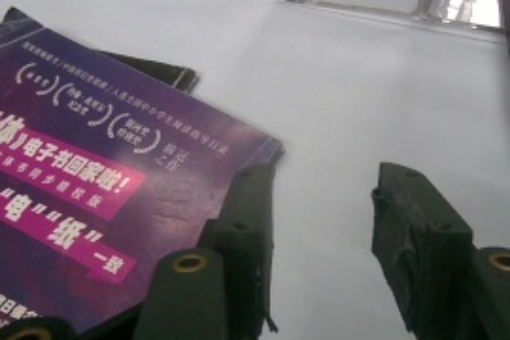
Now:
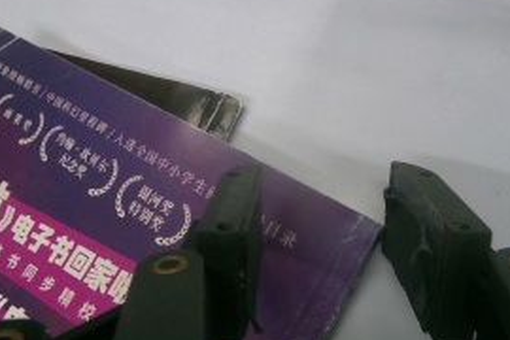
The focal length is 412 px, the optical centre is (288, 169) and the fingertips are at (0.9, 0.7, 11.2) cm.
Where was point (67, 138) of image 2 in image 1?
[75, 91]
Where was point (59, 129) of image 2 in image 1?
[70, 85]
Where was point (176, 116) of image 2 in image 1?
[158, 79]
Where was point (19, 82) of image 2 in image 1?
[42, 55]
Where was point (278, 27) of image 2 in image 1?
[225, 33]
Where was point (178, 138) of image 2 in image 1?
[157, 92]
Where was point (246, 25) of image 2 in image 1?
[203, 32]
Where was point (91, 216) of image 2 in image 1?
[88, 137]
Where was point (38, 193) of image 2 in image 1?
[48, 125]
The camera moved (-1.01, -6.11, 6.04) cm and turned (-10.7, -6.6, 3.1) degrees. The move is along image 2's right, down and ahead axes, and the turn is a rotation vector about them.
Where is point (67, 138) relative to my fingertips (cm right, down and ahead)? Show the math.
Same point in image 1: (75, 91)
Lens distortion: small
Corrected for the turn = (75, 91) rotated by (10.7, 6.6, -3.1) degrees = (117, 25)
Parallax in y = 25 − 138 = -113 px
Pixels from centre = 25 − 169 = -144 px
Depth = (focal length × move down − pixels from centre × move ahead) ÷ parallax = (412 × (-6.11) − (-144) × 6.04) ÷ (-113) = (-2517.32 − (-869.76)) ÷ (-113) = -1647.56 ÷ (-113) = 14.6 cm
Right of the camera = (x − centre x) × depth ÷ focal length = (67 − 288) × 14.6 ÷ 412 = -7.8 cm
Down from the camera = (y − centre y) × depth ÷ focal length = (138 − 169) × 14.6 ÷ 412 = -1.1 cm
From the fingertips = (right, down, depth) − fingertips = (-7.8, -1.1, 14.6) − (0.9, 0.7, 11.2) = (-8.7, -1.8, 3.4) cm
Between the fingers? no
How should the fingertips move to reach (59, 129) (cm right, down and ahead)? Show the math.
Same point in image 1: (70, 85)
Lens distortion: small
Corrected for the turn = (70, 85) rotated by (10.7, 6.6, -3.1) degrees = (112, 19)
Parallax in y = 19 − 129 = -110 px
Pixels from centre = 19 − 169 = -150 px
Depth = (focal length × move down − pixels from centre × move ahead) ÷ parallax = (412 × (-6.11) − (-150) × 6.04) ÷ (-110) = (-2517.32 − (-906)) ÷ (-110) = -1611.32 ÷ (-110) = 14.6 cm
Right of the camera = (x − centre x) × depth ÷ focal length = (59 − 288) × 14.6 ÷ 412 = -8.1 cm
Down from the camera = (y − centre y) × depth ÷ focal length = (129 − 169) × 14.6 ÷ 412 = -1.4 cm
From the fingertips = (right, down, depth) − fingertips = (-8.1, -1.4, 14.6) − (0.9, 0.7, 11.2) = (-9.0, -2.1, 3.4) cm
Between the fingers? no
